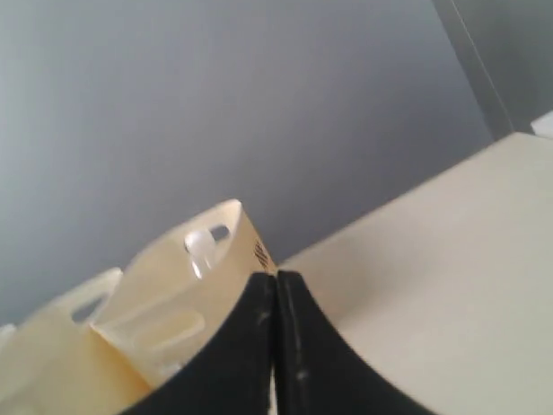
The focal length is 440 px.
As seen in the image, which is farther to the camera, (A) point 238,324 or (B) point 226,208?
(B) point 226,208

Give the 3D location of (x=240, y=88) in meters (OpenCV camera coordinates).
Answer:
(-0.077, -0.252, 0.927)

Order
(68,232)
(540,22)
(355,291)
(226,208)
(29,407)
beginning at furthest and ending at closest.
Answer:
(68,232) → (540,22) → (226,208) → (355,291) → (29,407)

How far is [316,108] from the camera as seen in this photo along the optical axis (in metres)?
0.95

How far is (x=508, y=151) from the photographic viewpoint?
0.65m

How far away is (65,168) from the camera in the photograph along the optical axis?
94.6 centimetres

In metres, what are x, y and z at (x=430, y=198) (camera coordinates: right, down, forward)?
(0.226, -0.014, 0.651)

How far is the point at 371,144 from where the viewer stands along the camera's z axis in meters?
0.99

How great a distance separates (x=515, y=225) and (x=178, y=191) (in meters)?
0.69

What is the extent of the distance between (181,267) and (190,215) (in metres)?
0.33

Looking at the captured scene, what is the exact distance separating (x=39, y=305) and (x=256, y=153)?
61.9 centimetres

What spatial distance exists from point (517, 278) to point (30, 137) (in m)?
0.91

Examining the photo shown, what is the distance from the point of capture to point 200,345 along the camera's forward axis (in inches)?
18.81

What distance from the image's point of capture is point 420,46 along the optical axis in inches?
36.60

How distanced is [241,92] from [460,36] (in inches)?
18.83

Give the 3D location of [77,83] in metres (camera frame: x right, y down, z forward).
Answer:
(-0.403, -0.251, 0.895)

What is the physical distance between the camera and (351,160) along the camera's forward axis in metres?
0.99

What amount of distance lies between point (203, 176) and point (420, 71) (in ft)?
1.72

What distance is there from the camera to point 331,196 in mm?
1017

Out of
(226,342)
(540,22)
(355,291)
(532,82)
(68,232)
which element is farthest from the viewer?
(68,232)

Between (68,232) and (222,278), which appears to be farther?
(68,232)

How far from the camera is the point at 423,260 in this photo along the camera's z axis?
0.53 meters

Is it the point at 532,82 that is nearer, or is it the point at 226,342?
the point at 226,342
